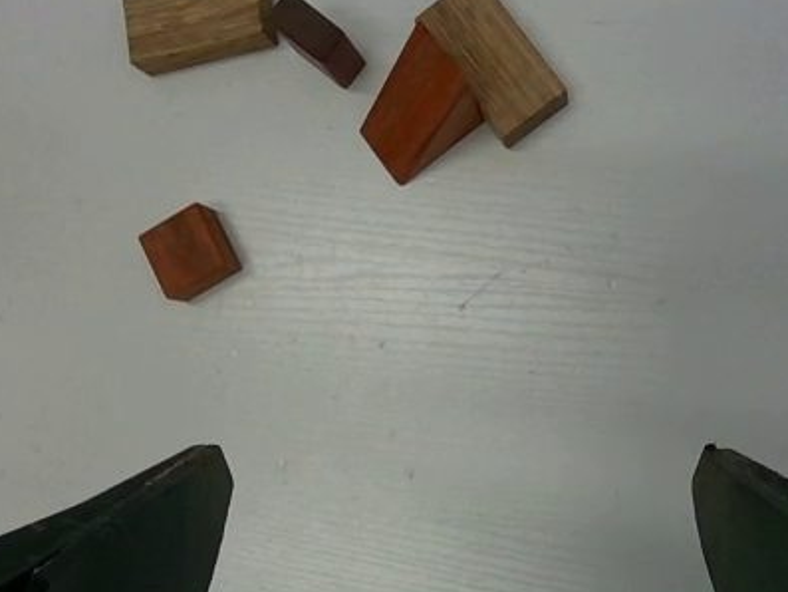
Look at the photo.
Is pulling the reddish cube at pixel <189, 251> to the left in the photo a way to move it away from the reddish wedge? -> yes
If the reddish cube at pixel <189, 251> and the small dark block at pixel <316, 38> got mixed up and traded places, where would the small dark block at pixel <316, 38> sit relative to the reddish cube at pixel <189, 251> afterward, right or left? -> left
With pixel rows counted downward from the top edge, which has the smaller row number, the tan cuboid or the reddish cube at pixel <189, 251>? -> the tan cuboid
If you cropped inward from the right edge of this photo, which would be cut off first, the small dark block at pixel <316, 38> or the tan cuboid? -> the small dark block
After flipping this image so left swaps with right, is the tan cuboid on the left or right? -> right
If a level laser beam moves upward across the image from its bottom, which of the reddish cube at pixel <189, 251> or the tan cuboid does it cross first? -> the reddish cube
